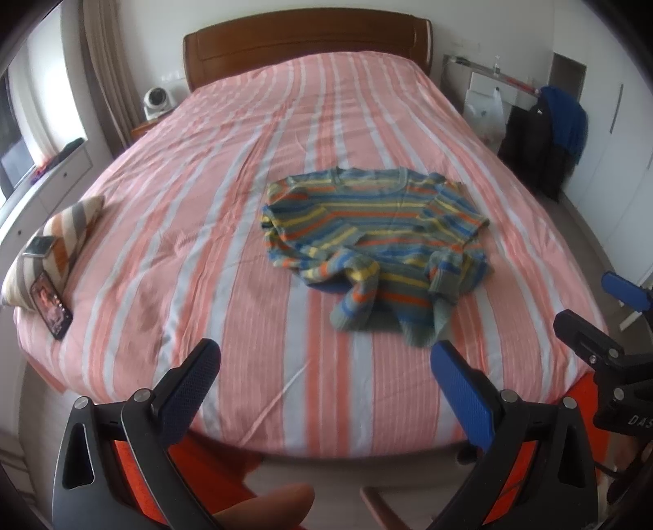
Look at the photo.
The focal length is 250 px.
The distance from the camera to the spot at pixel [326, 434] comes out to 242 mm.
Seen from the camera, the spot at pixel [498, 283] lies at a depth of 332 mm.
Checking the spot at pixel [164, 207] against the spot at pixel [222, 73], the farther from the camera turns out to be the spot at pixel [222, 73].
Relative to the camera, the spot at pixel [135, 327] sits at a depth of 300 mm.
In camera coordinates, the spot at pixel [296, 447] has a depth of 241 mm.
